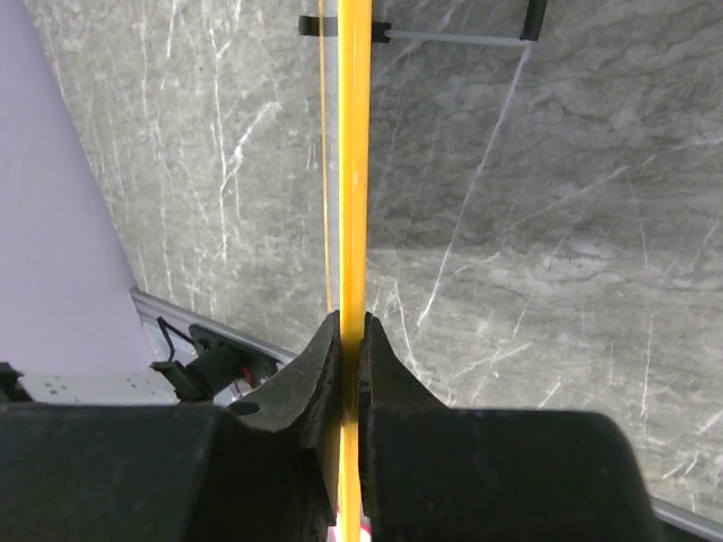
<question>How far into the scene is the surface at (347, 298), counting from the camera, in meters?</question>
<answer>0.113 meters.</answer>
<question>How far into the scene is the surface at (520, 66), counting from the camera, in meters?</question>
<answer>0.276 meters.</answer>
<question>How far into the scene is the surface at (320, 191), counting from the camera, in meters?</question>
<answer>0.427 meters.</answer>
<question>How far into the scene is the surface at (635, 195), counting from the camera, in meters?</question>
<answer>0.269 meters.</answer>
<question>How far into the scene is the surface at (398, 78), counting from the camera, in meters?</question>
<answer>0.329 meters.</answer>
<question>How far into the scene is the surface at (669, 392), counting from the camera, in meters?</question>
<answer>0.308 meters.</answer>
